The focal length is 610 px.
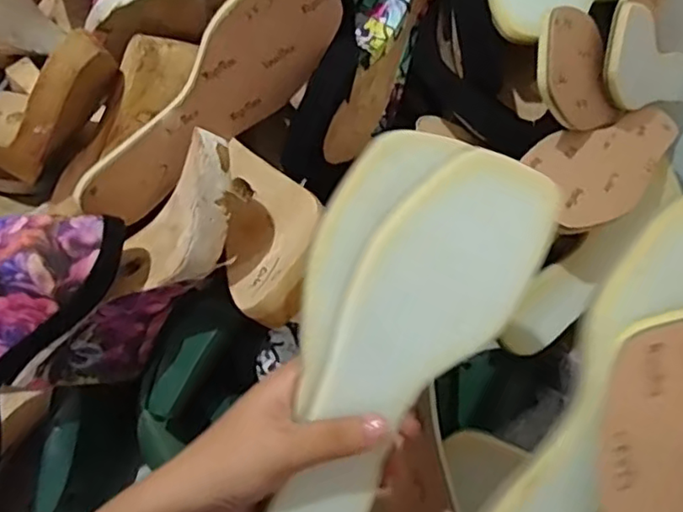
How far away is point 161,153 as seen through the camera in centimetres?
45.3

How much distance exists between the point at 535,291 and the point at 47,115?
15.56 inches

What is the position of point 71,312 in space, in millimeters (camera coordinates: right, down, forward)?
(-178, 36, 410)

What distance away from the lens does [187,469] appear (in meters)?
0.306

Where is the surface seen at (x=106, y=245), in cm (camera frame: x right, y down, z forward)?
(-15.3, -0.8, 40.3)

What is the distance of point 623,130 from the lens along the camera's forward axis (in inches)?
21.02

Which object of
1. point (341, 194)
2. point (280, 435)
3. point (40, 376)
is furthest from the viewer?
point (40, 376)

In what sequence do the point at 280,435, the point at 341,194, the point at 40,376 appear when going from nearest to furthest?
the point at 280,435 < the point at 341,194 < the point at 40,376

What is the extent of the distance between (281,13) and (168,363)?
27.5 cm

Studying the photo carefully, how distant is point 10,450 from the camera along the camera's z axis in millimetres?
525

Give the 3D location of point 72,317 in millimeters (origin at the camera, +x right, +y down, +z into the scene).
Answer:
(-180, 40, 415)

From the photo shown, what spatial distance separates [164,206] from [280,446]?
9.36 inches

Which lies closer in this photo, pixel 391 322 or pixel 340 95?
pixel 391 322

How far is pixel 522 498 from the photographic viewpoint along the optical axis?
32.5cm

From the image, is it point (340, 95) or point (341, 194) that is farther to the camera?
point (340, 95)

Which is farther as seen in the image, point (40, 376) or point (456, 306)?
point (40, 376)

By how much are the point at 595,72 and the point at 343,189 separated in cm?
28.7

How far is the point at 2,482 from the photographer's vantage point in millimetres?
540

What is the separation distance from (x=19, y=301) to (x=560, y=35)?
16.38 inches

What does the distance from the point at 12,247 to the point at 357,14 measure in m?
0.305

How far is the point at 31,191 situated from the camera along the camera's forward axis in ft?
1.988

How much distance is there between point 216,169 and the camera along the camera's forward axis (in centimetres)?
37.4

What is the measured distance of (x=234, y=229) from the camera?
45.4 cm
